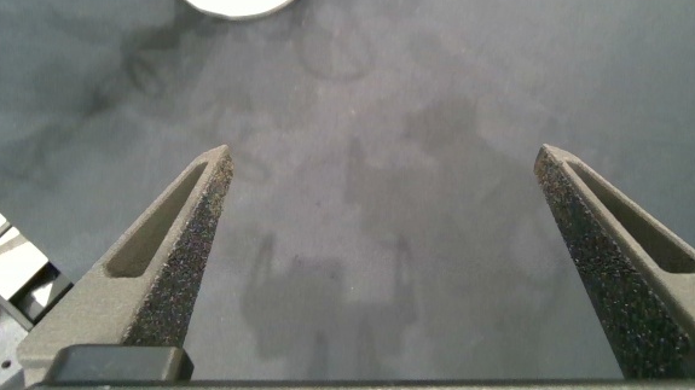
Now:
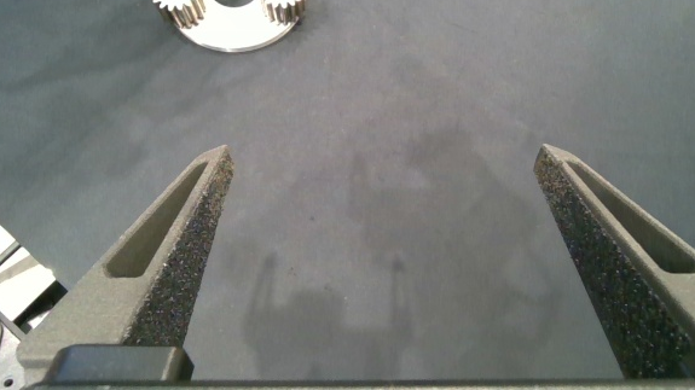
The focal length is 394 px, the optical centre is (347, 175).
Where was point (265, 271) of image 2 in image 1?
[268, 257]
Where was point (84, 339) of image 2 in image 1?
on the gripper
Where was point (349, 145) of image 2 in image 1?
[359, 126]
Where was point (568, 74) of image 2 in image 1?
[596, 53]
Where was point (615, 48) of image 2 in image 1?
[648, 26]
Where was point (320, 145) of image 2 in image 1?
[328, 125]
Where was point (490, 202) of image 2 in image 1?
[506, 190]
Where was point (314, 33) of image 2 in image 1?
[323, 2]
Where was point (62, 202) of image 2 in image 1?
[54, 181]
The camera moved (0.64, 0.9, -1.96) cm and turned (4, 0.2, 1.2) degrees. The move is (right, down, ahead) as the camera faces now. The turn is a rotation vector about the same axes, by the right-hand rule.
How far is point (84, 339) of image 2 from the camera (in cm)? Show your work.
Same point in image 1: it moves with the camera, so can't triangulate
Estimated depth ≈ 6.7 cm
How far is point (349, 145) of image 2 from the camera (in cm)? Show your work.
Same point in image 1: (359, 126)
Lens distortion: small
With the camera's turn undone = (359, 126) rotated by (-4, -0.2, -1.2) degrees = (357, 154)
Shift in y = 154 - 145 = 9 px, too small to triangulate
Estimated depth ≈ 35.2 cm
